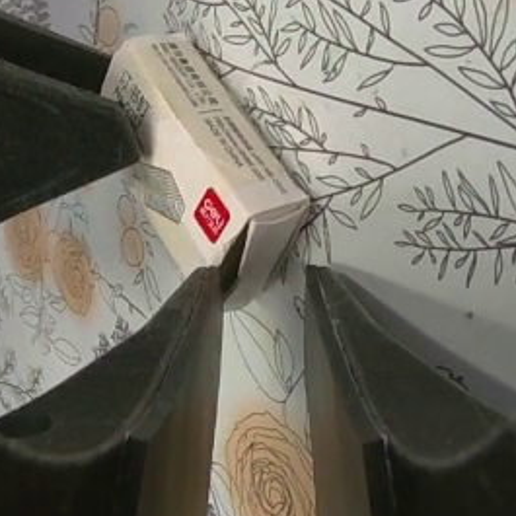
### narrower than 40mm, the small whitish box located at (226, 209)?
yes

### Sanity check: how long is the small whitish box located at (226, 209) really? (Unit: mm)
58

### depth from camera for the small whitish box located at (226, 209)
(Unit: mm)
145

